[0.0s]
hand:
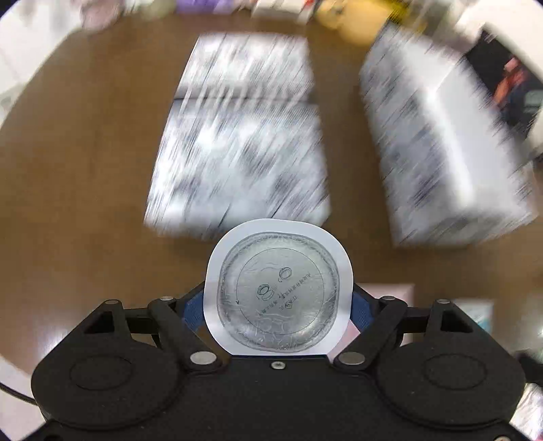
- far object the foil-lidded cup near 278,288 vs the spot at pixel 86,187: spot at pixel 86,187
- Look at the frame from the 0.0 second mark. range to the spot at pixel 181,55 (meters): 0.329
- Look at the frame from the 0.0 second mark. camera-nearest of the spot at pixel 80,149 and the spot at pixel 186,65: spot at pixel 80,149
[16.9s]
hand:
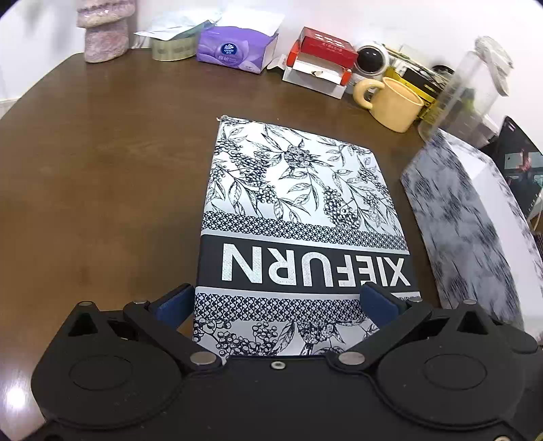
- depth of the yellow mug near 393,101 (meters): 0.373
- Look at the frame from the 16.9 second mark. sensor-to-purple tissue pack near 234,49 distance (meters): 0.356
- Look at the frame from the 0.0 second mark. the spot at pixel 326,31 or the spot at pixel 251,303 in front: spot at pixel 251,303
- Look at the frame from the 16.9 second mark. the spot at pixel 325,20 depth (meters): 0.378
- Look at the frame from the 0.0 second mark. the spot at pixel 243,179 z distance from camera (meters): 0.231
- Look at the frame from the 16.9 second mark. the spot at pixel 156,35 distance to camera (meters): 0.333
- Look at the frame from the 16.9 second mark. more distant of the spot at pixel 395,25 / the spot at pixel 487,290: spot at pixel 395,25
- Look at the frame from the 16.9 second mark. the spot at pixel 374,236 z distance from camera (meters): 0.172
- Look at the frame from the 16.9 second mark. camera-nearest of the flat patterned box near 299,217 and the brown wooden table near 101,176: flat patterned box
